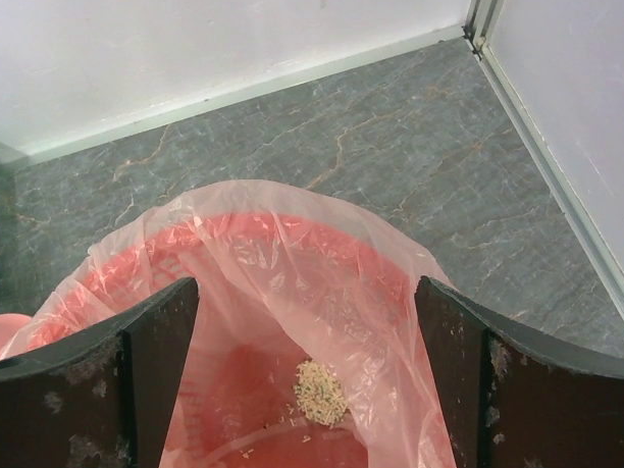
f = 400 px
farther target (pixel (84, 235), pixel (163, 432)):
pixel (84, 235)
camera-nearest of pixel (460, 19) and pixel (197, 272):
pixel (197, 272)
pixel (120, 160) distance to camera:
21 inches
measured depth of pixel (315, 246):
9 inches
